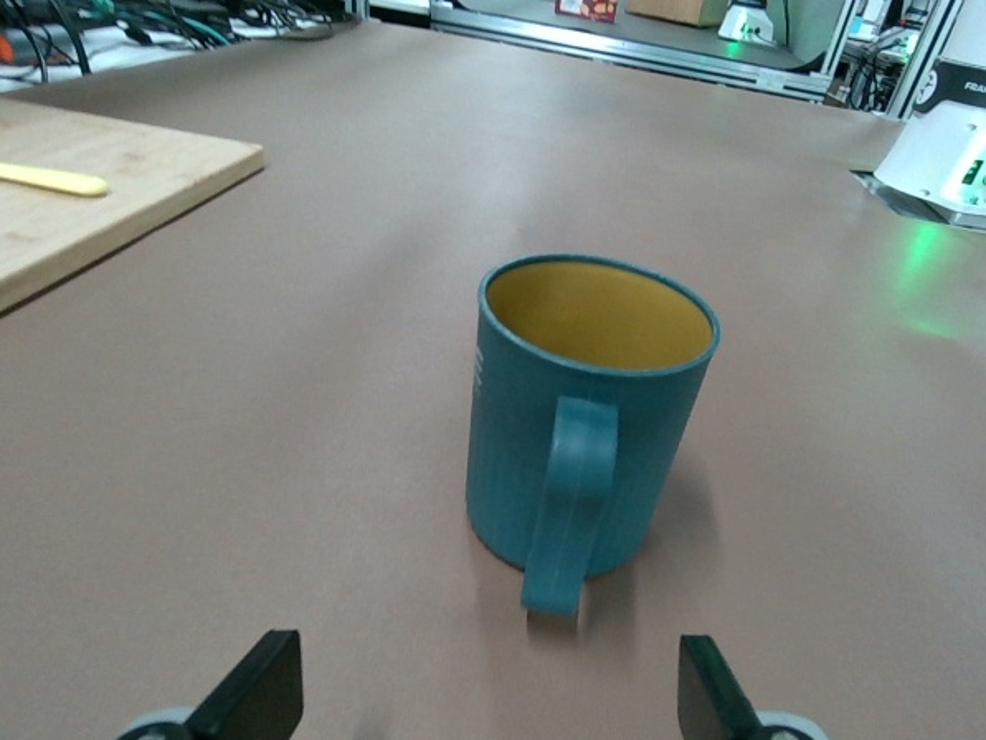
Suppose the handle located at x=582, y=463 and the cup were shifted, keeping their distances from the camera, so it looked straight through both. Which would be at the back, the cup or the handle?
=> the cup
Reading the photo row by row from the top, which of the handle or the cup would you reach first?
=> the cup
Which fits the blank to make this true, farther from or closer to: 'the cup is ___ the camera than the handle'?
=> farther from
